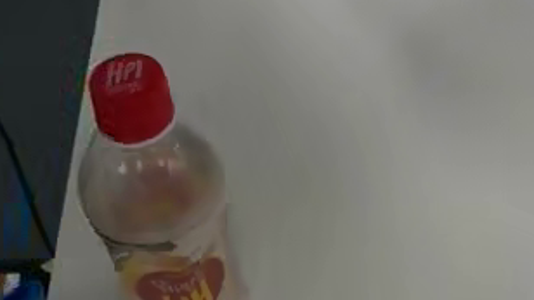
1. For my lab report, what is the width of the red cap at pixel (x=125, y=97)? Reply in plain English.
Probably around 0.029 m.
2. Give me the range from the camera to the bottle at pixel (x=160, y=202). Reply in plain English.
0.290 m from the camera.
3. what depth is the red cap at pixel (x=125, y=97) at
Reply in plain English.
It's about 0.260 m away.
